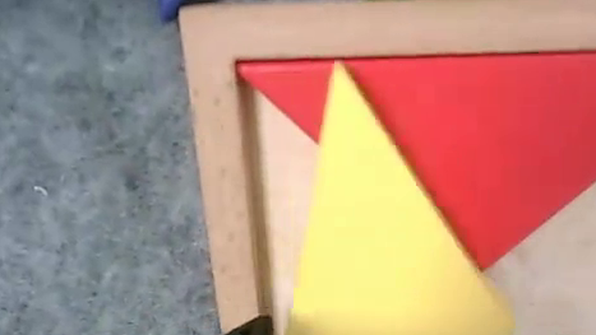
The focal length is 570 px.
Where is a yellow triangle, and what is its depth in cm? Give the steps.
Pixel: (378, 284)
Edges: (300, 254), (498, 292)
Size in the image = √((498 - 300)² + (292 - 254)²) = 202 px
True size ≈ 4.5 cm
Distance from the camera = focal length · true size / size in the image = 570 · 4.5 / 202 = 12.7 cm
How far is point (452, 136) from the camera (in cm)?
11.6
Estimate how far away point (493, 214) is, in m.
0.12
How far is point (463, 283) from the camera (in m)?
0.12
